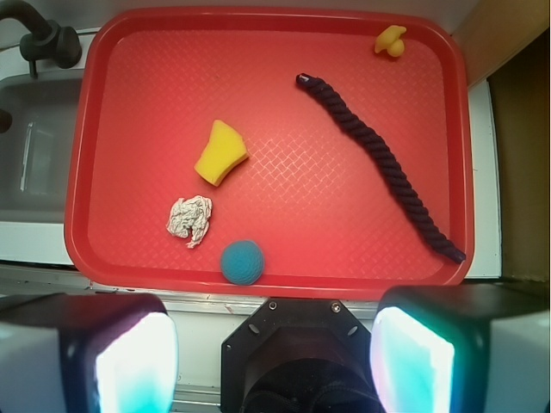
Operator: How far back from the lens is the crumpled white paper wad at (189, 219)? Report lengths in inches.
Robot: 11.1 inches.
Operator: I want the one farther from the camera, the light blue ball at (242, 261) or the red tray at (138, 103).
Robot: The red tray.
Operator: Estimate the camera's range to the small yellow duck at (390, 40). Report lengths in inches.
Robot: 11.3 inches.
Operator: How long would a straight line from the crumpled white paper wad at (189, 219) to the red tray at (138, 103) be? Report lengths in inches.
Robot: 5.9 inches.
